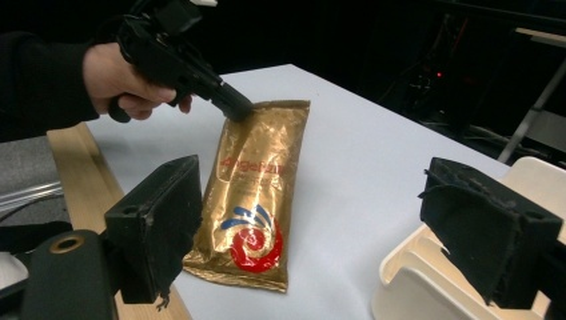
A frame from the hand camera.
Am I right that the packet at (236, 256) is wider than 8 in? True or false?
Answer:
false
